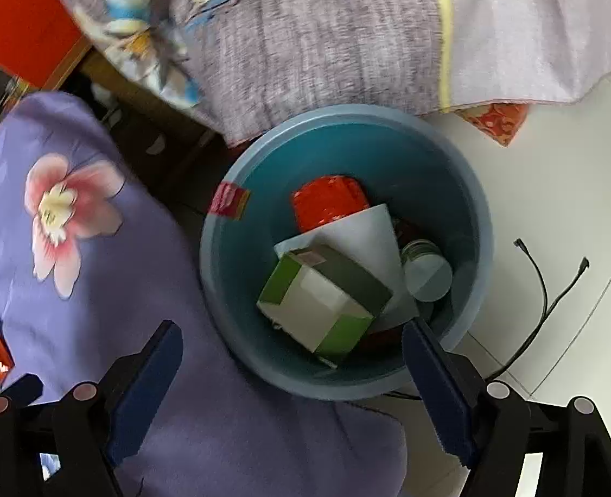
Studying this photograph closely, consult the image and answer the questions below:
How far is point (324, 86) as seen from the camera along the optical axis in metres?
0.255

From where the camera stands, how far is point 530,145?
59.4cm

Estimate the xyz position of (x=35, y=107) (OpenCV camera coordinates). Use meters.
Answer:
(-0.391, -0.202, 0.333)

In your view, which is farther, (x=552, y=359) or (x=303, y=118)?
(x=552, y=359)

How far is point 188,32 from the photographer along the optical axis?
1.045 feet

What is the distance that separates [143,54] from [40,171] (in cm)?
21.9

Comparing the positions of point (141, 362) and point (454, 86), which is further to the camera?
point (454, 86)

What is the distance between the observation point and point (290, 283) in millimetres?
301

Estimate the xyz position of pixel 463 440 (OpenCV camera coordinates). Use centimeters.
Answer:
(3.9, 4.7, 6.5)

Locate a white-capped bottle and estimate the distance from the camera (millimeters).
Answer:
(428, 276), 318 millimeters

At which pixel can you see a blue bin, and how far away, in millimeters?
(211, 268), 276 millimeters

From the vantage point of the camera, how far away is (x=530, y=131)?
59.8cm

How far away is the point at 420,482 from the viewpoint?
21.05 inches

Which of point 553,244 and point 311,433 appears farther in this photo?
point 553,244

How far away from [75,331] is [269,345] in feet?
0.557

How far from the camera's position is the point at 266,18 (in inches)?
10.03

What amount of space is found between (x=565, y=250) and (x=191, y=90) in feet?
2.471

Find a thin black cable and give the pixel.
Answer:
(542, 289)

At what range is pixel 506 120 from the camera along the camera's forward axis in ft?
1.794

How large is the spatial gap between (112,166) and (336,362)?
0.950 feet

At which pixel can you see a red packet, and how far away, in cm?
(331, 202), 34.8 cm
